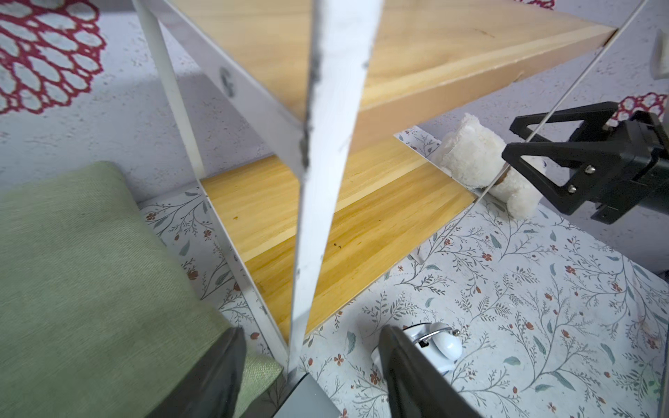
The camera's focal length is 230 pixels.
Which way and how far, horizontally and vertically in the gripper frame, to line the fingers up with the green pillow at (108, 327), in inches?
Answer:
Go 6.9 in left and 3.3 in down.
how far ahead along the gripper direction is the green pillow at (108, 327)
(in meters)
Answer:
0.068 m forward.
